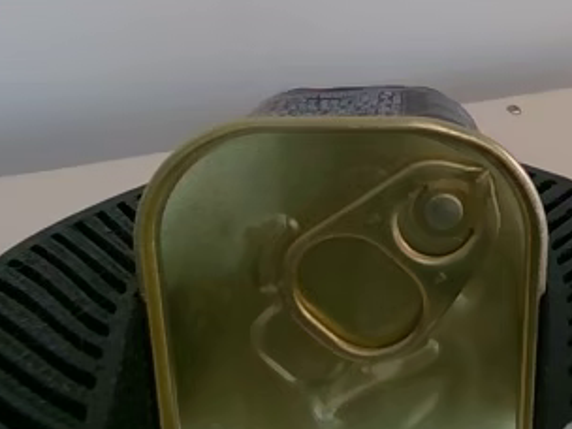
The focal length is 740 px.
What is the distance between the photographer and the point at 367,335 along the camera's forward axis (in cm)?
10.6

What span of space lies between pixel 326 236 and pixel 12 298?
0.04 m

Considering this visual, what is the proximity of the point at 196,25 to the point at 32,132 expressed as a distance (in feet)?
0.42

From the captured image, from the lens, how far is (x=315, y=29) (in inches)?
22.48

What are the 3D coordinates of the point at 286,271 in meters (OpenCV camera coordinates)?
(0.000, 0.008, 0.105)

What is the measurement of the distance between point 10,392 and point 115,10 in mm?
432

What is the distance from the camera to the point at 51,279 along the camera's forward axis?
4.09 inches

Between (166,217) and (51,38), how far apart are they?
1.351ft

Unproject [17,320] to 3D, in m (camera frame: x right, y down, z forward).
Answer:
(-0.032, 0.013, 0.097)

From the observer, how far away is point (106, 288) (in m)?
0.10

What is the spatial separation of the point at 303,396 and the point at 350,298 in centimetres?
1.6

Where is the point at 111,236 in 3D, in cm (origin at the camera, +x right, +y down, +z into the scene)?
(-2.5, 0.3, 11.3)

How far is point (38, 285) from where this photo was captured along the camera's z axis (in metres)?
0.10

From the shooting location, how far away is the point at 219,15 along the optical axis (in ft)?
1.72

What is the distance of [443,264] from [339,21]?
505mm

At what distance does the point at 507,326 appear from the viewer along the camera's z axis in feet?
0.33

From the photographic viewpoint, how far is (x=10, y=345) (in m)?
0.10

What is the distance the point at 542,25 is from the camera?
71.1cm
